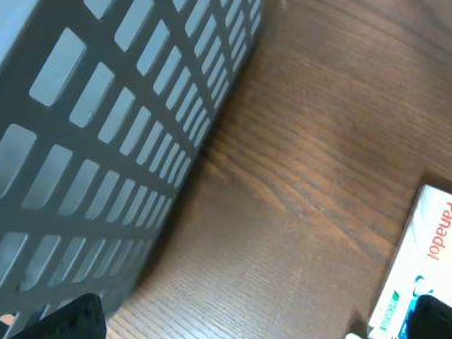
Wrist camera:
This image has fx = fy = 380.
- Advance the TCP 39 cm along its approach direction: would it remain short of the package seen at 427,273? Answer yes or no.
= no
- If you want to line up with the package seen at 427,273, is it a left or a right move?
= right
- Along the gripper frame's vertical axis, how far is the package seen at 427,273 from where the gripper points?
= down: 12.1 cm
